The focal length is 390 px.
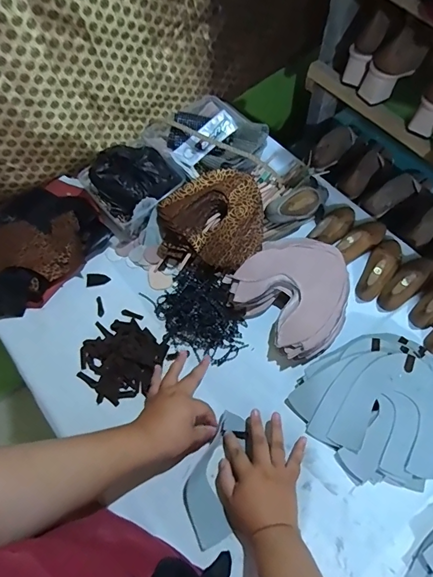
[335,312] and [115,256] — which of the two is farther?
[115,256]

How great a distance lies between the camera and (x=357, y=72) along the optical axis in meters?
0.747

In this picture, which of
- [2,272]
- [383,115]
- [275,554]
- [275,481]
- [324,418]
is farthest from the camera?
[383,115]

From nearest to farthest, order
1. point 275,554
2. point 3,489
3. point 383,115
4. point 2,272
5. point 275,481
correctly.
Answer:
point 3,489
point 275,554
point 275,481
point 2,272
point 383,115

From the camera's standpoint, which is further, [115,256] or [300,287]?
[115,256]

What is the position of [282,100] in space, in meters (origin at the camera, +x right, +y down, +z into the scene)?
(0.203, -0.580, 1.192)

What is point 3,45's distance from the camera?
58.7 centimetres

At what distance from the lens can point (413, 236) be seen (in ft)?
2.602

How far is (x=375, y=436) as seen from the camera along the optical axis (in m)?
0.564

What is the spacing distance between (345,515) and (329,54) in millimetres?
886

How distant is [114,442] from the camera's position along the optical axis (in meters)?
0.470

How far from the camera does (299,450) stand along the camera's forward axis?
560 millimetres

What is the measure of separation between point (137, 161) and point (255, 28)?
0.435m

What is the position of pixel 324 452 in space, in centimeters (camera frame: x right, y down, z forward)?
(15.9, 24.3, 57.1)

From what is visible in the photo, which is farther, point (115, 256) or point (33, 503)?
point (115, 256)

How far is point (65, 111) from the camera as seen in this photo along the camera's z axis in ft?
2.377

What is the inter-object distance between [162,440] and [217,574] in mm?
168

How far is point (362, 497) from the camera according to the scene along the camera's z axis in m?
0.550

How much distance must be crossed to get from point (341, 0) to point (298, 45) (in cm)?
29.6

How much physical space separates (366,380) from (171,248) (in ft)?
1.297

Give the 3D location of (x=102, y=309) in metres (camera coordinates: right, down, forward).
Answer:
(-0.204, 0.037, 0.689)

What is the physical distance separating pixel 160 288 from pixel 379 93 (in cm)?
55.6

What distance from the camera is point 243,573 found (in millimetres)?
513
